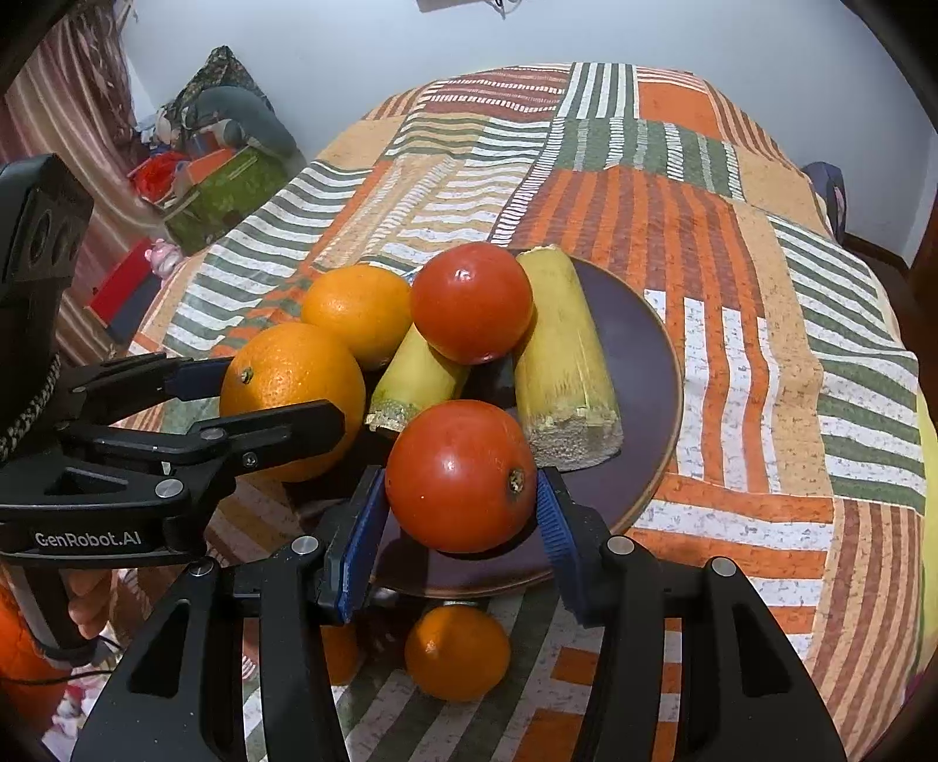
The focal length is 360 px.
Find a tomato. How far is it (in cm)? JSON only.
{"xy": [461, 477], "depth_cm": 9.5}
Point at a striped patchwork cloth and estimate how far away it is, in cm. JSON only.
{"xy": [480, 136], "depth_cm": 34.9}
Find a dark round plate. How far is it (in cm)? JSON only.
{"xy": [620, 485], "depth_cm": 11.6}
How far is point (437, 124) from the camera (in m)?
0.36
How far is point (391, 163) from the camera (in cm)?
35.5
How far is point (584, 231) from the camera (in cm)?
22.1
